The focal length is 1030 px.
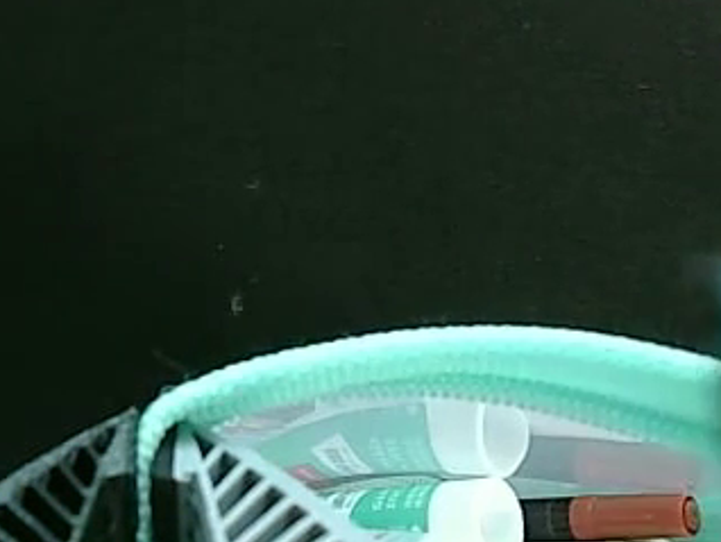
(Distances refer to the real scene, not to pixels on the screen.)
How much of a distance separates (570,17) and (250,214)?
0.349 ft

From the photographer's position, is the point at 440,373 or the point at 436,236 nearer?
the point at 440,373

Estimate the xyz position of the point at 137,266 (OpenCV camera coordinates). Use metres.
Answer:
(-0.057, -0.001, 0.260)

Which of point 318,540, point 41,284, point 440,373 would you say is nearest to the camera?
point 318,540

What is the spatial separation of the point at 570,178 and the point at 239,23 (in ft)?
0.325

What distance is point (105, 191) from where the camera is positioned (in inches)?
10.29

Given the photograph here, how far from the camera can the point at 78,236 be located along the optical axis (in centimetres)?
25.8

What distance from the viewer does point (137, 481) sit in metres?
0.133

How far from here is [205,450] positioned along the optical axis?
0.442ft

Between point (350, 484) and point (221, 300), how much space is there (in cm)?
9.6

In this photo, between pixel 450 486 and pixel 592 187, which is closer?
pixel 450 486

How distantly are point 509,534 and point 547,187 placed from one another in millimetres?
129

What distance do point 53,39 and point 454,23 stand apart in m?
0.109

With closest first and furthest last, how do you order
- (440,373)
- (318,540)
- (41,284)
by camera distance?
(318,540) → (440,373) → (41,284)

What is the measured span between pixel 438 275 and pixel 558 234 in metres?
0.035

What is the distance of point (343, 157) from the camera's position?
0.278 m

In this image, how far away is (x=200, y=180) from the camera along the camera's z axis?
26.8 cm

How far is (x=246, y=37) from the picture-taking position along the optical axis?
276 mm

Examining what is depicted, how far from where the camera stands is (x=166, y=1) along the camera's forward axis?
0.894 ft

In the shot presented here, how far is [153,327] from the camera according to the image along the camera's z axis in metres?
0.259

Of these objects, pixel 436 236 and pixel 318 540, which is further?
pixel 436 236

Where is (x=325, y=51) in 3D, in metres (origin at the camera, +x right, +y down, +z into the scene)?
(-0.010, -0.059, 0.281)

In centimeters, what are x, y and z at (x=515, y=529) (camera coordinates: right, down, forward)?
(2.7, 4.5, 18.4)
